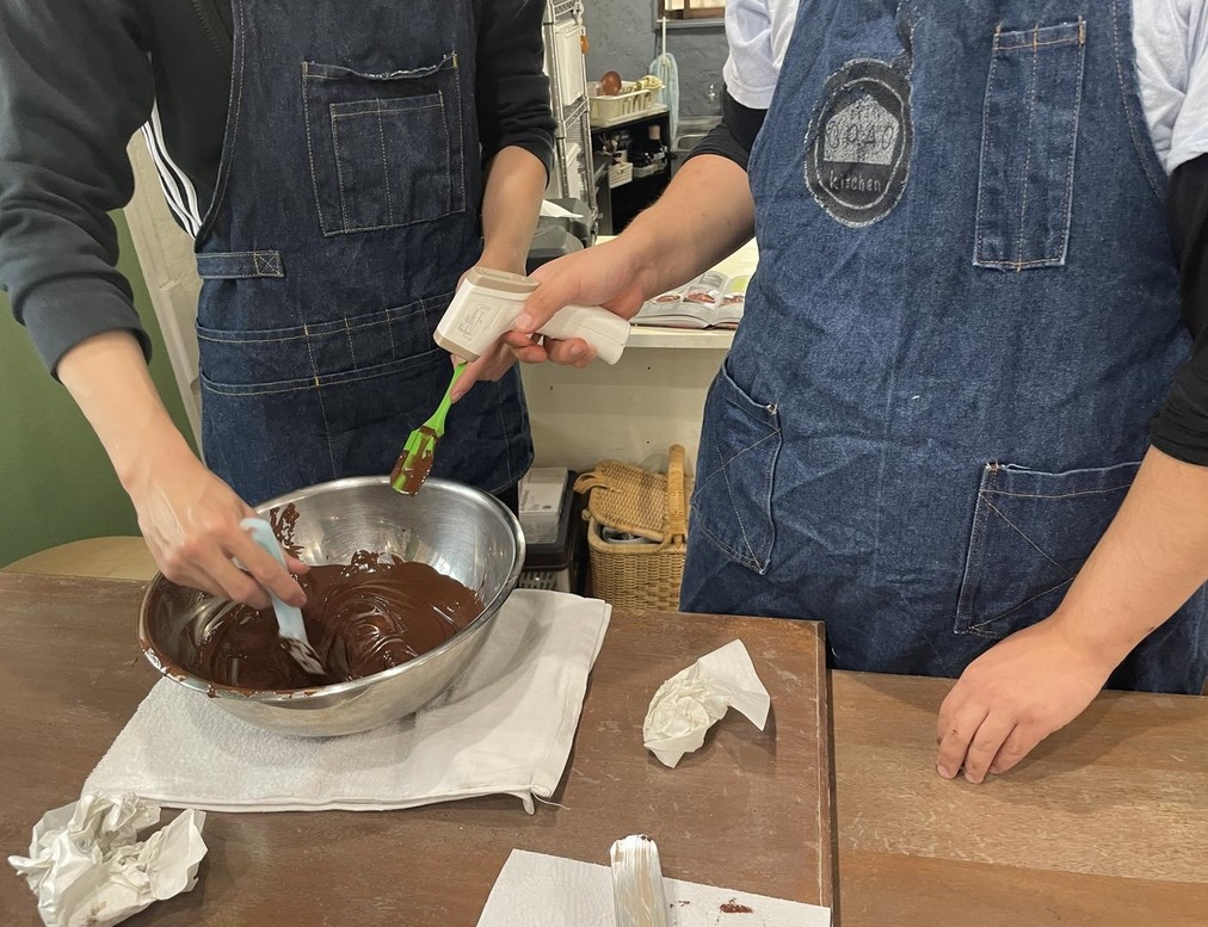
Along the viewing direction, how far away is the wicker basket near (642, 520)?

Roughly 74.1 inches.

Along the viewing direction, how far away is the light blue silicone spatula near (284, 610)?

Roughly 34.7 inches.

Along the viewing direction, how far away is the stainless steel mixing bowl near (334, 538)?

Roughly 40.2 inches.

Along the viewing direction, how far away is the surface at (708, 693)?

Roughly 34.7 inches.

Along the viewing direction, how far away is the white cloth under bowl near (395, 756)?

Roughly 33.7 inches.

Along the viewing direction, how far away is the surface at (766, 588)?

Roughly 39.2 inches.

